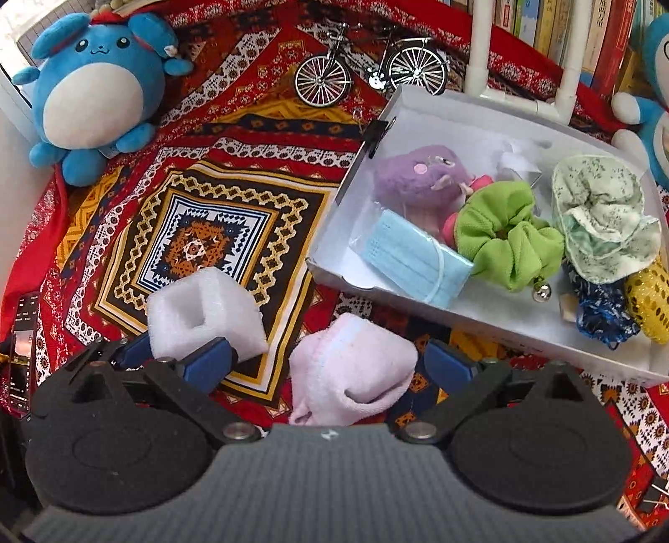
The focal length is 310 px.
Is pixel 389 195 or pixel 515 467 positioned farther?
pixel 389 195

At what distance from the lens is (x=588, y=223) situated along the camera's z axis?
0.469 feet

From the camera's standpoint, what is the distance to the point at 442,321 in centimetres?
18.8

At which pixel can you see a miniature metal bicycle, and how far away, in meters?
(371, 73), 0.305 meters

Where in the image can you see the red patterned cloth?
(234, 174)

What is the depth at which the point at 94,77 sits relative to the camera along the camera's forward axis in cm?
24.2

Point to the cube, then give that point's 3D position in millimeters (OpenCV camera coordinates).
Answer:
[200,312], at (-80, 28, 178)

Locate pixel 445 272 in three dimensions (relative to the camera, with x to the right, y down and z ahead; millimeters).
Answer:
(71, 4, 184)

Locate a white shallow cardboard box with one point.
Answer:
(418, 121)

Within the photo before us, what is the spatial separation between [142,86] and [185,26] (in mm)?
96

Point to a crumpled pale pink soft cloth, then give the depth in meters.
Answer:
[351, 366], 0.152 meters

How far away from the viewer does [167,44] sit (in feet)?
0.926

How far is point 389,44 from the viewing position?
277 millimetres

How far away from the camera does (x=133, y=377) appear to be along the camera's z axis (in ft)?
0.246

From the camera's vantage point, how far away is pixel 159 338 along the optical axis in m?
0.171

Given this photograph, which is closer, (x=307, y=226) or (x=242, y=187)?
(x=307, y=226)

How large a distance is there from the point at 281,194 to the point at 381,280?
121 mm

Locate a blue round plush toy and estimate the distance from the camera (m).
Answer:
(93,90), 0.251 m

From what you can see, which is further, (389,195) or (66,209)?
(66,209)

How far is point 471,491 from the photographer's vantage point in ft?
0.122

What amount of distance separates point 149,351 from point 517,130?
38.2cm

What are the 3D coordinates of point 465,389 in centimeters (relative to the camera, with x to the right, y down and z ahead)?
(3.5, 3.2, 7.1)

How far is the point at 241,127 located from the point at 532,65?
35.1 cm
